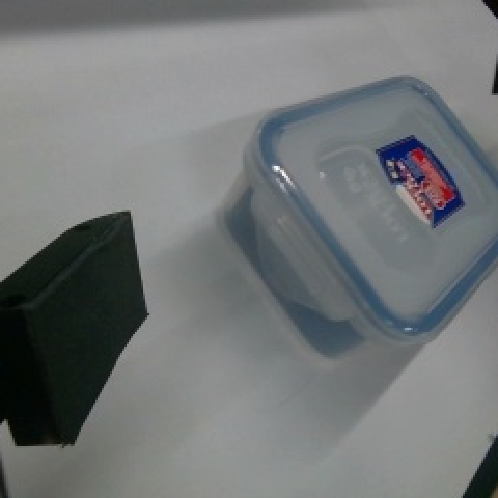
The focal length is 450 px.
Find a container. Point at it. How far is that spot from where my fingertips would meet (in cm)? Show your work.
Where the fingertips would meet: at (335, 257), depth ≈ 11.2 cm
Container: at (378, 202), depth ≈ 15.9 cm
Ahead = object depth - fingertip depth = 15.9 - 11.2 = 4.7 cm
Right of the fingertips ≈ 2.0 cm
Down from the fingertips ≈ -1.9 cm
Total distance = sqrt(ahead^2 + right^2 + down^2) = sqrt(4.7^2 + 2.0^2 + (-1.9)^2) = 5.4 cm
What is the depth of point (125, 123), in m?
0.184
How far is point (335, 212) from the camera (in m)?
0.147
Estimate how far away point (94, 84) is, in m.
0.184
